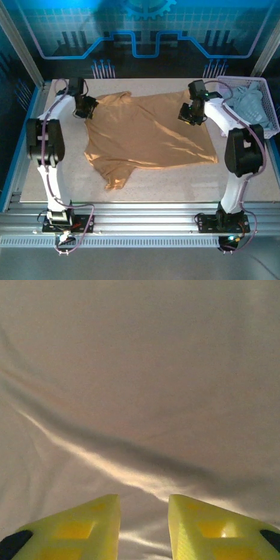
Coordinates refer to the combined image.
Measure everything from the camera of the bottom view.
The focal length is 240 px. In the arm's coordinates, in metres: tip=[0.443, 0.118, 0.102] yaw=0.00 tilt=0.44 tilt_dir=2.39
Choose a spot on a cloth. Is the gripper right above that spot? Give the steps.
Cloth: pixel (139, 380)
Going straight down, the gripper lands at: (182, 445)
Gap right in the image: about -0.032 m
Gap up in the image: about 0.049 m
Image right, in the arm's axes = (cos(yaw), sin(yaw)) = (cos(0.00), sin(0.00)) = (1.000, 0.000)
Image up, in the arm's axes = (-sin(yaw), cos(yaw)) = (0.000, 1.000)
Move = gap right * image right + gap up * image up = -0.032 * (1.000, 0.000) + 0.049 * (0.000, 1.000) = (-0.032, 0.049) m
New position = tip + move = (0.443, 0.118) + (-0.032, 0.049) = (0.411, 0.167) m
Length of the move = sqrt((-0.032)^2 + 0.049^2) = 0.059 m
Lined up (within 0.02 m)? 0.059 >= 0.02, so no
